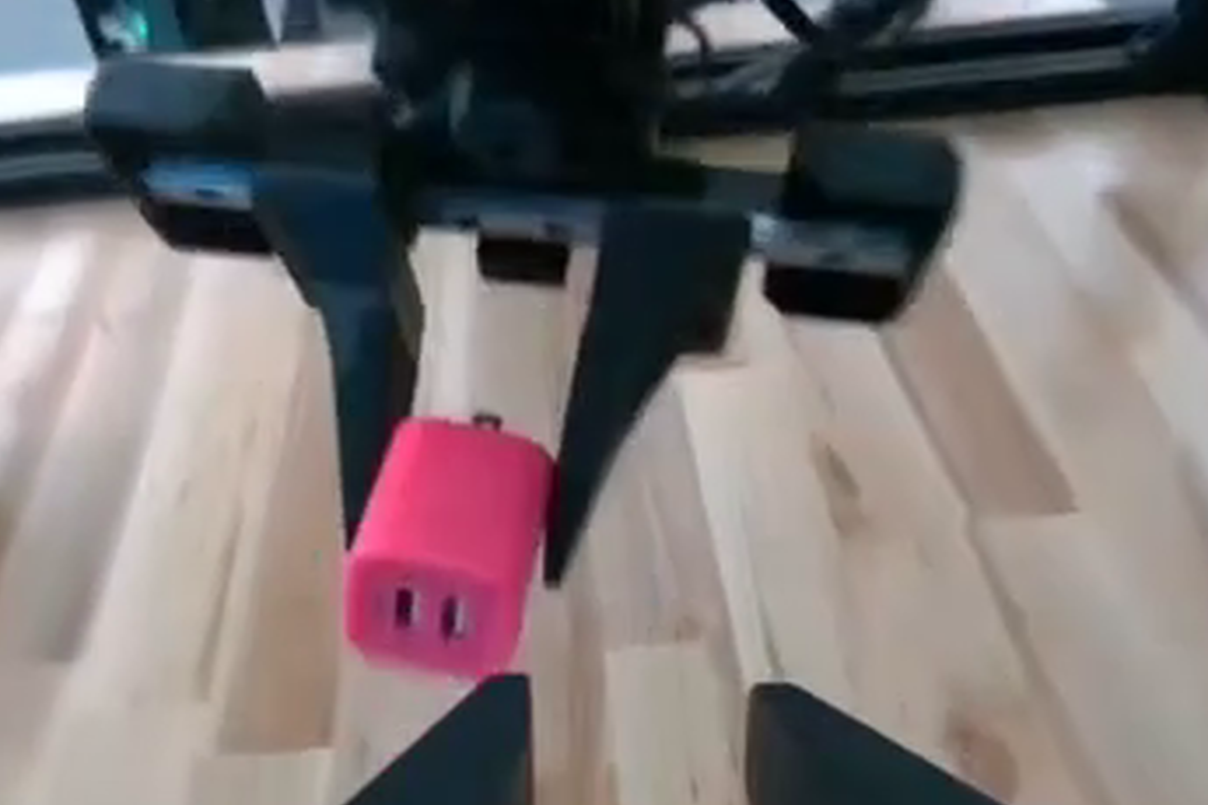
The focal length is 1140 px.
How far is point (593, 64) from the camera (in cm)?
22.5
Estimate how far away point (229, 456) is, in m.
0.48
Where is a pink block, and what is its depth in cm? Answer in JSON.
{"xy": [442, 558], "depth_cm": 20.0}
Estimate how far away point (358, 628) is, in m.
0.21
